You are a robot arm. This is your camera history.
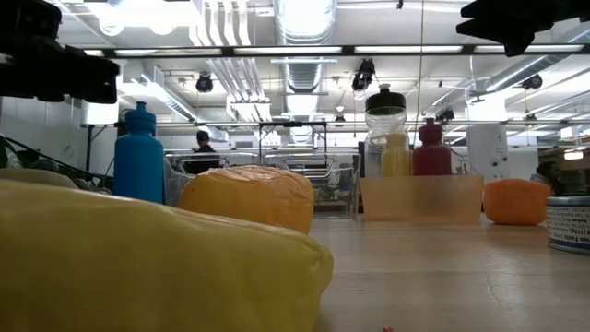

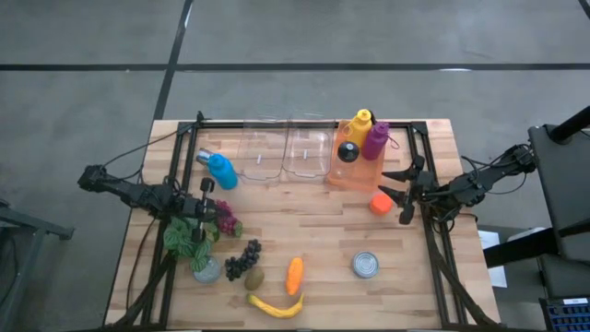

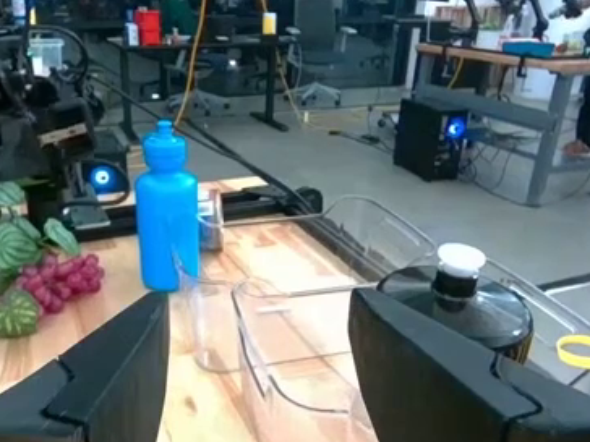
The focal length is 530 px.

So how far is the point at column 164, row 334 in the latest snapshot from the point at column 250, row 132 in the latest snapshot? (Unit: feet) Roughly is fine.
about 16 feet

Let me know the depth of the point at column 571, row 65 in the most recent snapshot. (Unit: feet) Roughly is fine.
about 9 feet

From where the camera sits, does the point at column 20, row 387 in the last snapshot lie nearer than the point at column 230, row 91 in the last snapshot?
yep

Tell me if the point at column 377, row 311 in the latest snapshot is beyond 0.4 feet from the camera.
nope

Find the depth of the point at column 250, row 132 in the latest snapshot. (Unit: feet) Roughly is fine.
about 16 feet

